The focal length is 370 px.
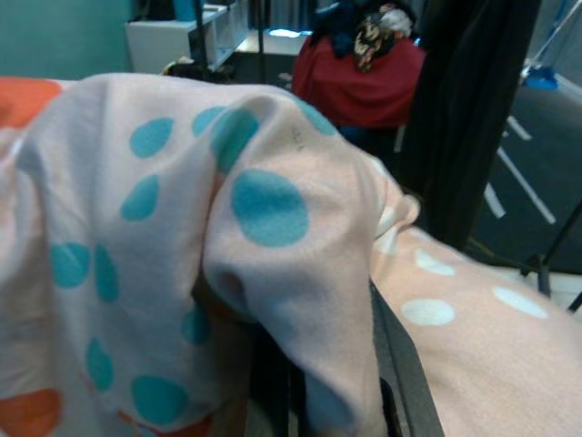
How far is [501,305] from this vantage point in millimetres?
109

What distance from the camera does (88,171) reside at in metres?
0.085

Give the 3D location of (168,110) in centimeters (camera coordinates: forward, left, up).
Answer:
(8.4, 2.8, 2.4)

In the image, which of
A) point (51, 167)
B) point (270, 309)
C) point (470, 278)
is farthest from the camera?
point (470, 278)

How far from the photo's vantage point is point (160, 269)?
0.221 ft

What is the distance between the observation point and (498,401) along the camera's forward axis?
85mm

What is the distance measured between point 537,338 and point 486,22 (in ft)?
1.853

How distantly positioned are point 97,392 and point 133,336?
0.084ft

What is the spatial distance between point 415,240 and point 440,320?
0.041 meters

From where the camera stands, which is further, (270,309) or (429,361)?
(429,361)

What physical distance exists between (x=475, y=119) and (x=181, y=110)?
1.941 ft

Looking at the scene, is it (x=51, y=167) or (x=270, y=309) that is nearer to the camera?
(x=270, y=309)

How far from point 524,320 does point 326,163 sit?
0.260 ft

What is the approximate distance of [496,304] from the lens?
4.32 inches

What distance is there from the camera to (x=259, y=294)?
0.197 feet

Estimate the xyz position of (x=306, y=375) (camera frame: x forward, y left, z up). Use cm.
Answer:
(6.0, -0.3, -2.6)

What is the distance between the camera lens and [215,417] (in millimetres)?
80

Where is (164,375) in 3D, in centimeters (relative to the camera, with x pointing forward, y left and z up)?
(7.4, 2.6, -3.2)

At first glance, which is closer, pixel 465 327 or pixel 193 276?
pixel 193 276

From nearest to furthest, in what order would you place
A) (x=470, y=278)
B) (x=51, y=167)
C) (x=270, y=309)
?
(x=270, y=309) → (x=51, y=167) → (x=470, y=278)

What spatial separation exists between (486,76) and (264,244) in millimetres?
597

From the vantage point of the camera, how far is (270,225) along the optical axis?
0.061 meters

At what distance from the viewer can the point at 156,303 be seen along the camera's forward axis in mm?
69
